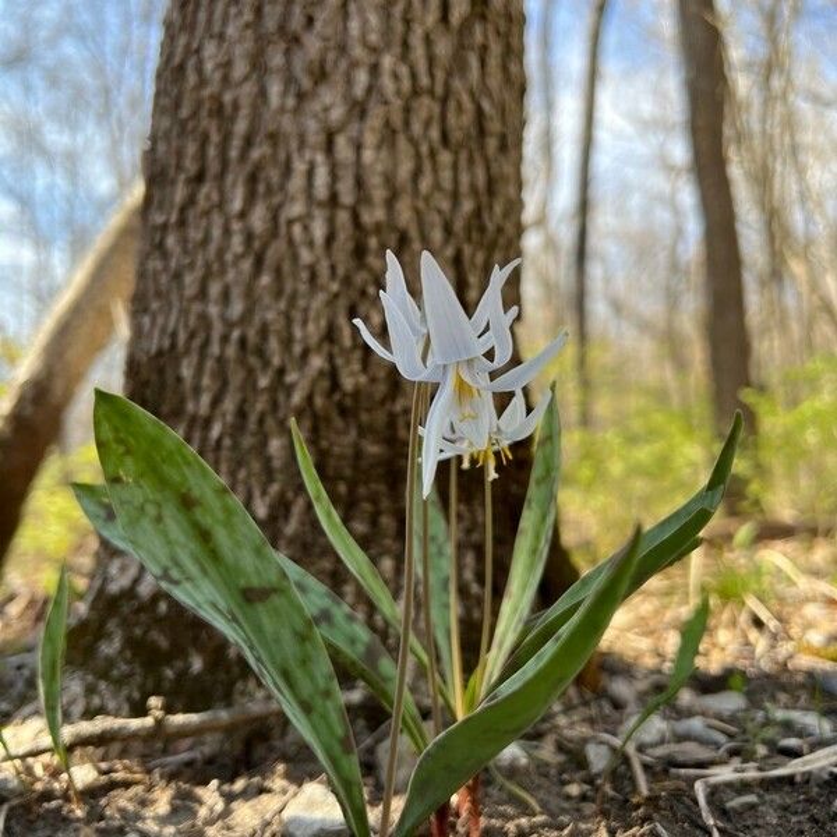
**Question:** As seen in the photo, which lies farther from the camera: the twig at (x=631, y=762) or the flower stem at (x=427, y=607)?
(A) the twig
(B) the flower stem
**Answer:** (A)

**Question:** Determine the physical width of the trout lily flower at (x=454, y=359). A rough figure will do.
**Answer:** 4 centimeters

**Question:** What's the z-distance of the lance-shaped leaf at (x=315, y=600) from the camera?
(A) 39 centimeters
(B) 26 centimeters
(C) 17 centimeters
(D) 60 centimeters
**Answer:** (A)

